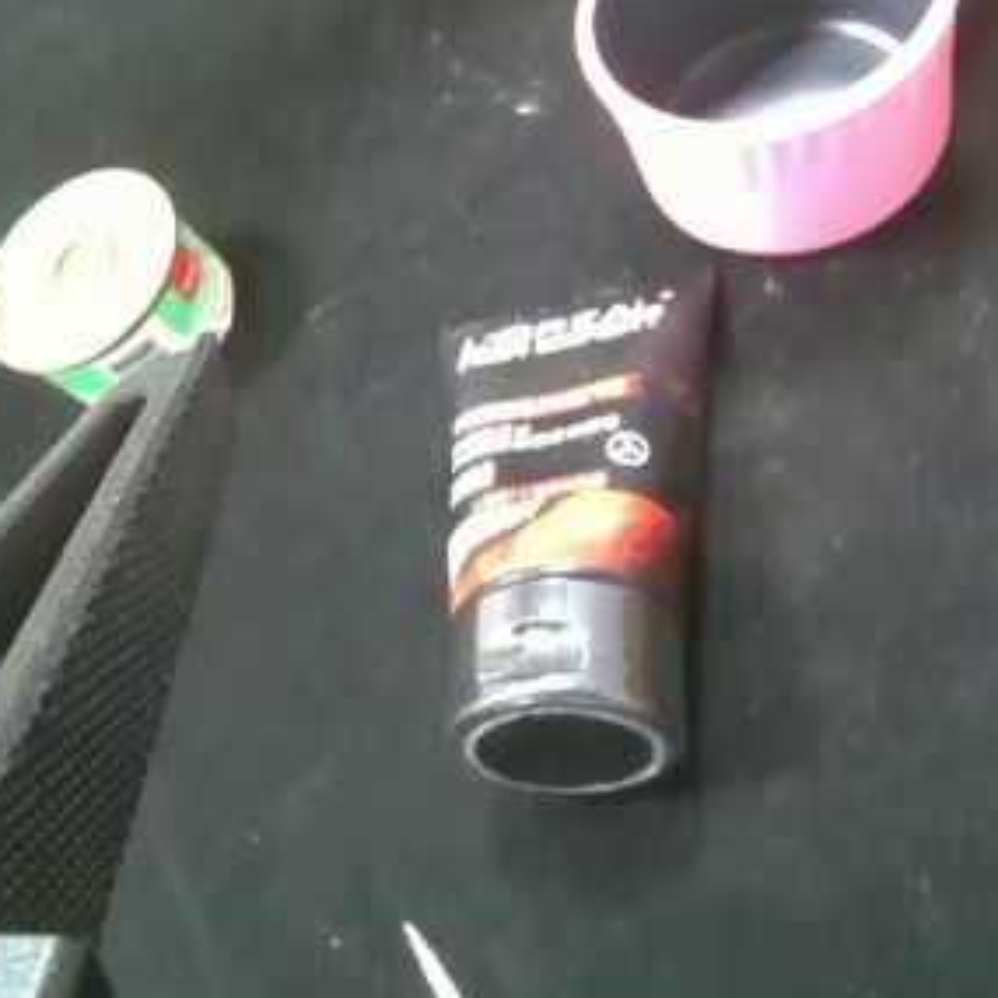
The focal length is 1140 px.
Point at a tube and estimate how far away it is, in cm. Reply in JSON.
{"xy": [579, 379], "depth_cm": 27.3}
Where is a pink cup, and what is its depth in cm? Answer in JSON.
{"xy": [765, 8], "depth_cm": 31.8}
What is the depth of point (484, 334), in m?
0.306
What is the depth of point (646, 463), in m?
0.248
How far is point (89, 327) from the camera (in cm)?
31.5
